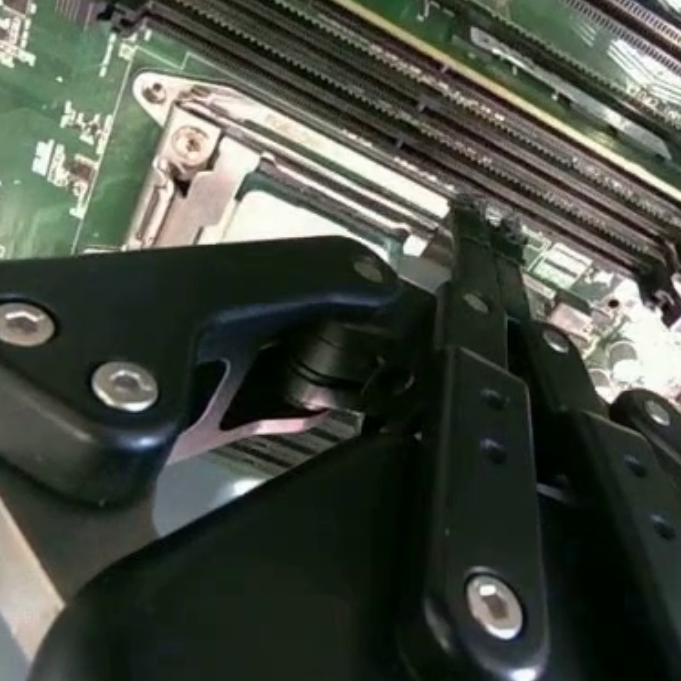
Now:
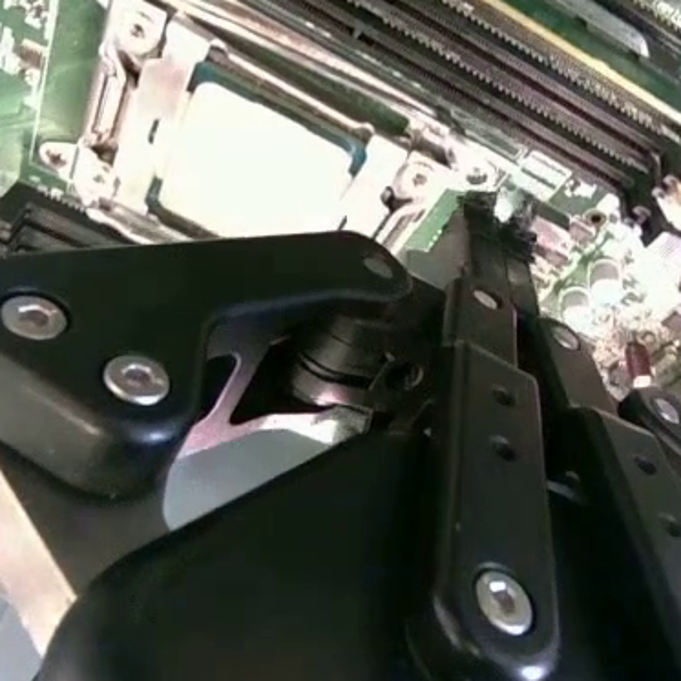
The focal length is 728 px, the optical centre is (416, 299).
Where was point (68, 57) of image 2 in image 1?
[117, 170]
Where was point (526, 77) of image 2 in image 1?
[552, 178]
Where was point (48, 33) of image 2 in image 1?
[100, 149]
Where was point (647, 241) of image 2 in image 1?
[668, 322]
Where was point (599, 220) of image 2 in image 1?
[617, 304]
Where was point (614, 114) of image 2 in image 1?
[631, 207]
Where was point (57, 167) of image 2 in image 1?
hidden
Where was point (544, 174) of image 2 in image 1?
[566, 264]
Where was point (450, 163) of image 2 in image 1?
hidden
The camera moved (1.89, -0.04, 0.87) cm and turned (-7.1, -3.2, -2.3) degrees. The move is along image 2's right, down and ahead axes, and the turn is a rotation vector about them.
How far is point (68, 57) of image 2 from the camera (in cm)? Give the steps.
Match in image 1: (117, 170)
Lens distortion: small
Corrected for the turn = (117, 170) rotated by (7.1, 3.2, 2.3) degrees = (162, 67)
Shift in x = 162 − 68 = 94 px
Pixels from centre = 162 − 416 = -254 px
Depth = (focal length × move right − pixels from centre × move ahead) ÷ shift = (728 × 1.89 − (-254) × 0.87) ÷ 94 = (1375.92 − (-220.98)) ÷ 94 = 1596.9 ÷ 94 = 17.0 cm
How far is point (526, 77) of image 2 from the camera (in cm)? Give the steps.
Match in image 1: (552, 178)
Lens distortion: small
Corrected for the turn = (552, 178) rotated by (7.1, 3.2, 2.3) degrees = (606, 87)
Shift in x = 606 − 526 = 80 px
Pixels from centre = 606 − 416 = 190 px
Depth = (focal length × move right − pixels from centre × move ahead) ÷ shift = (728 × 1.89 − 190 × 0.87) ÷ 80 = (1375.92 − 165.3) ÷ 80 = 1210.62 ÷ 80 = 15.1 cm
